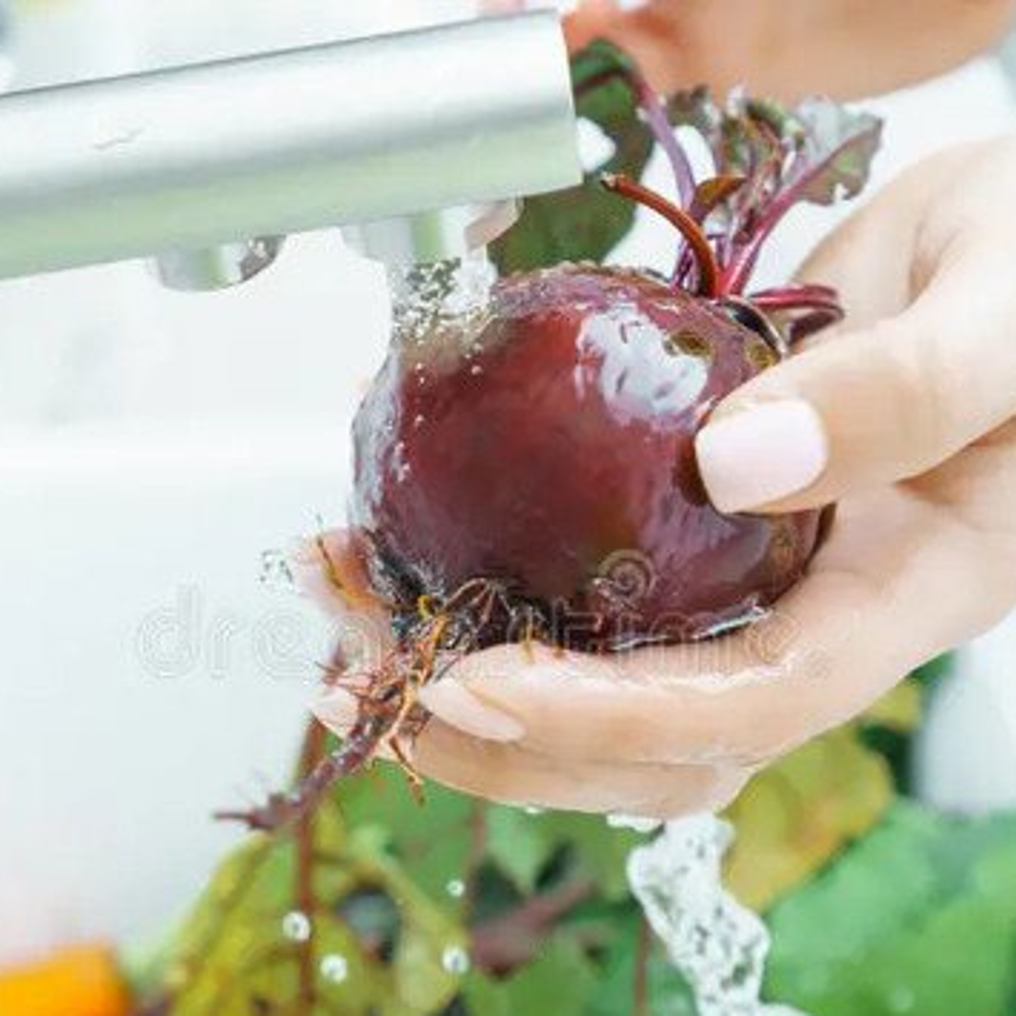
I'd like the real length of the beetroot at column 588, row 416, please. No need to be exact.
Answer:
Approx. 0.16 m.
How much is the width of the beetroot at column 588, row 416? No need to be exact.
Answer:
Approx. 0.09 m.
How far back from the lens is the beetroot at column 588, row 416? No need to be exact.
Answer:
Approx. 0.49 m.
